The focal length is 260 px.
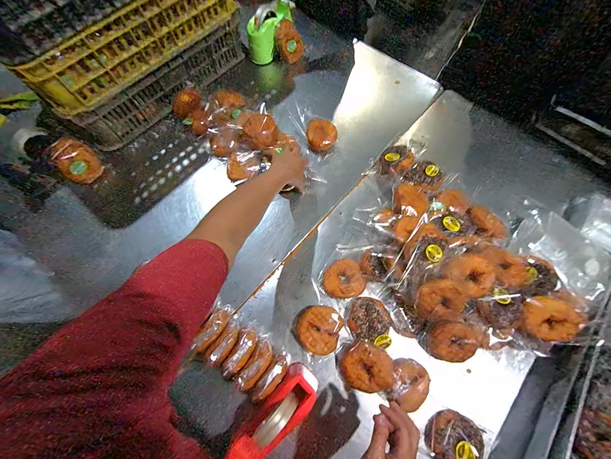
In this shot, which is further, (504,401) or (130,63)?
(130,63)

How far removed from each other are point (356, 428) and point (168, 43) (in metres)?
1.10

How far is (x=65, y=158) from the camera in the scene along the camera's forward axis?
2.562 ft

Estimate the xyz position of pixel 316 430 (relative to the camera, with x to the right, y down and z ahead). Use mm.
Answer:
(22, 415, 532)

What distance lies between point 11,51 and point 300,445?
3.325 feet

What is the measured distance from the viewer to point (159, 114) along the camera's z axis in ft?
2.83

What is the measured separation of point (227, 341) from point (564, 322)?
2.282 ft

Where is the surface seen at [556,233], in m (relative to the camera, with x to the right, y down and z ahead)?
(0.591, 0.009, 0.607)

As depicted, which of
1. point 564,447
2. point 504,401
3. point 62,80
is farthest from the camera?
point 62,80

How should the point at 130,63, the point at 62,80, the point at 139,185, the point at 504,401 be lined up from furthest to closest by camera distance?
the point at 139,185 > the point at 130,63 > the point at 62,80 > the point at 504,401

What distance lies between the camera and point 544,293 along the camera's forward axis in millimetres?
551

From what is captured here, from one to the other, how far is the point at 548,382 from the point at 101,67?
1296 mm

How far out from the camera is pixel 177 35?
0.75 m

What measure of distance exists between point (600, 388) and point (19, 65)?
1.44 metres

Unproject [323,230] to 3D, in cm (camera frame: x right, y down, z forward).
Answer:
(4.8, 0.3, 70.4)

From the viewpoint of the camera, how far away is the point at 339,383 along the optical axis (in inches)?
22.27

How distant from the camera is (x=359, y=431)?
0.54 metres

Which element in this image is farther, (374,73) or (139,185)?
(374,73)

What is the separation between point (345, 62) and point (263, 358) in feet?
3.40

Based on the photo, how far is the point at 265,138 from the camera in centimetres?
71.9

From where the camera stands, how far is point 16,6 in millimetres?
489

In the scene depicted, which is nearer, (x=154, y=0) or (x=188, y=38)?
(x=154, y=0)

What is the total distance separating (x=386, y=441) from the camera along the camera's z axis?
15.07 inches
